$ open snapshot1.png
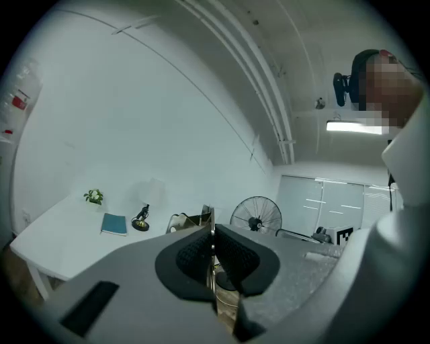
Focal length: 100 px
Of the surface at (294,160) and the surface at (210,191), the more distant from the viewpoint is the surface at (294,160).
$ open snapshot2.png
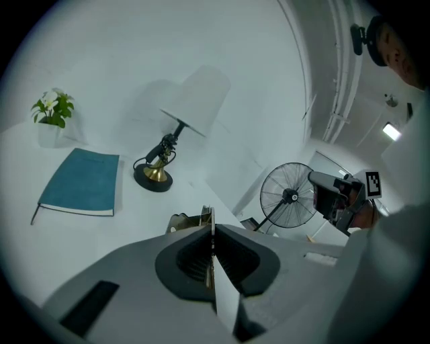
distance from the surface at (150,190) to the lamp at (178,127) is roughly 0.21 meters
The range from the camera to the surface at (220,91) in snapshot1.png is 1.25 meters.
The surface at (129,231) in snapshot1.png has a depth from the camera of 0.58 meters.
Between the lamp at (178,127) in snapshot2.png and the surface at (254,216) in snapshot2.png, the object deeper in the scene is the surface at (254,216) in snapshot2.png.
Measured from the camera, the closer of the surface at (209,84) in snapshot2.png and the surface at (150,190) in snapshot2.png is the surface at (209,84) in snapshot2.png.
